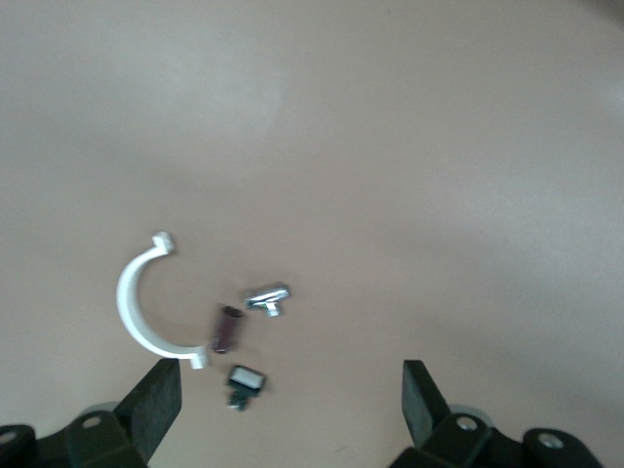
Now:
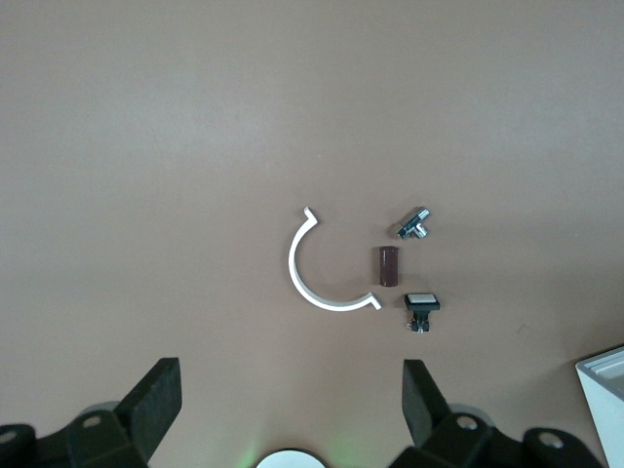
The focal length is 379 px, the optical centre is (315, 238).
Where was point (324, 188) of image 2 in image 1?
[190, 220]
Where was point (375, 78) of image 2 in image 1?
[287, 128]
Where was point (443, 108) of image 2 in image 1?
[346, 192]
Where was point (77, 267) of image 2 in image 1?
out of view
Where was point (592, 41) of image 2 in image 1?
[528, 192]
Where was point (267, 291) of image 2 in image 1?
[96, 298]
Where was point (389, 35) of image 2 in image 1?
[318, 89]
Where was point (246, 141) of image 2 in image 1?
[126, 135]
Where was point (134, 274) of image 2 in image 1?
out of view
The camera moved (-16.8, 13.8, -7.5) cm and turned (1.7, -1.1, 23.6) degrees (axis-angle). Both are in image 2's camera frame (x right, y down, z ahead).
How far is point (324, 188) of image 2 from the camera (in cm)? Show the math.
Match in image 1: (190, 220)
Lens distortion: small
With the camera's turn undone = (190, 220) rotated by (-1.7, 1.1, -23.6) degrees = (203, 281)
Disparity in x = 203 − 324 = -121 px
Pixels from centre = 203 − 315 = -112 px
Depth = (focal length × move right − pixels from centre × move ahead) ÷ disparity = (379 × (-16.8) − (-112) × (-7.5)) ÷ (-121) = (-6367.2 − 840) ÷ (-121) = -7207.2 ÷ (-121) = 59.6 cm
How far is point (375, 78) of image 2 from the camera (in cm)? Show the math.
Match in image 1: (287, 128)
Lens distortion: small
With the camera's turn undone = (287, 128) rotated by (-1.7, 1.1, -23.6) degrees = (255, 159)
Disparity in x = 255 − 375 = -120 px
Pixels from centre = 255 − 315 = -60 px
Depth = (focal length × move right − pixels from centre × move ahead) ÷ disparity = (379 × (-16.8) − (-60) × (-7.5)) ÷ (-120) = (-6367.2 − 450) ÷ (-120) = -6817.2 ÷ (-120) = 56.8 cm
